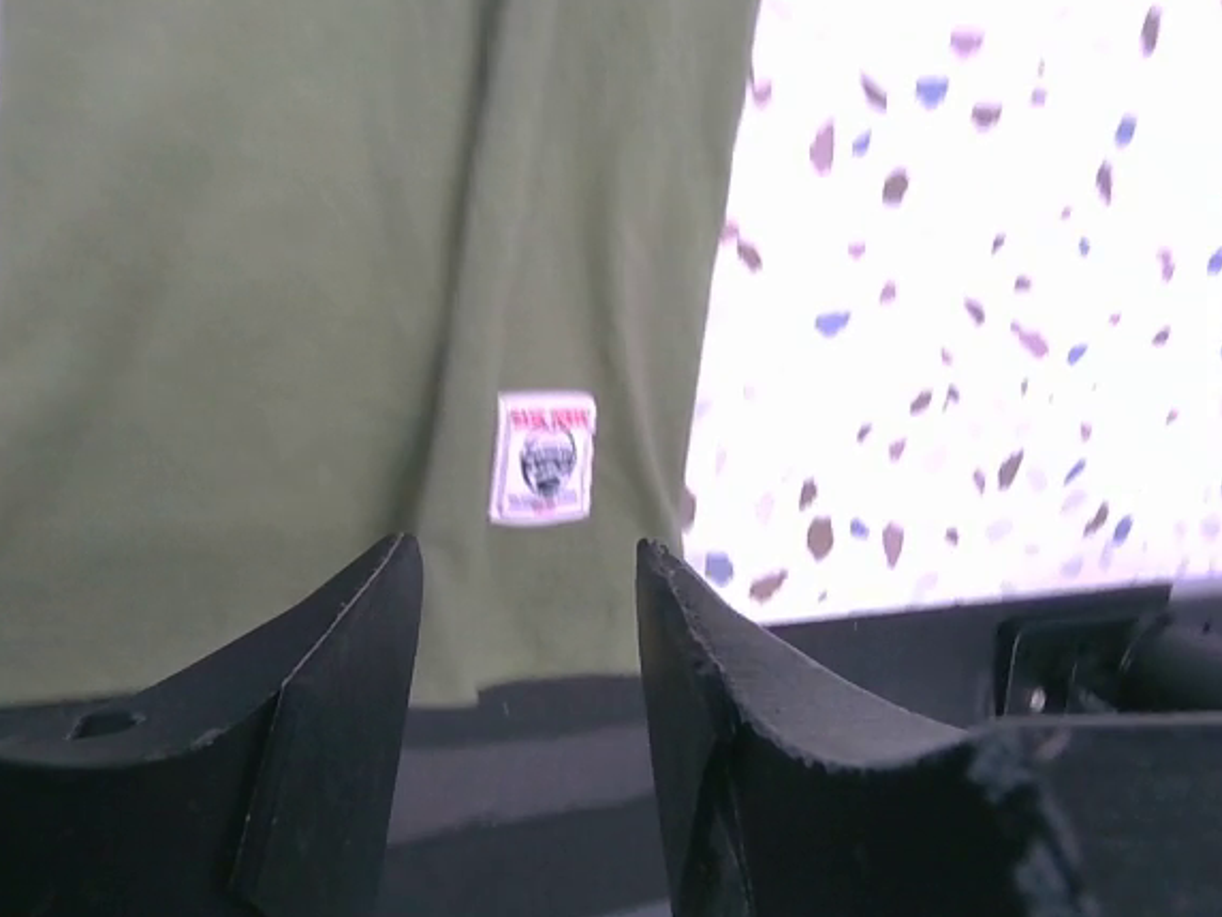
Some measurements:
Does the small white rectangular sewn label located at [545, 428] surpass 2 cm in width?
yep

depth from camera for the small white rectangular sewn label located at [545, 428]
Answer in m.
0.287 m

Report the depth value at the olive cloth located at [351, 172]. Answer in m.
0.249 m

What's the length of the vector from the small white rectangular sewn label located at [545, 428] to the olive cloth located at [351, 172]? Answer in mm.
103 mm

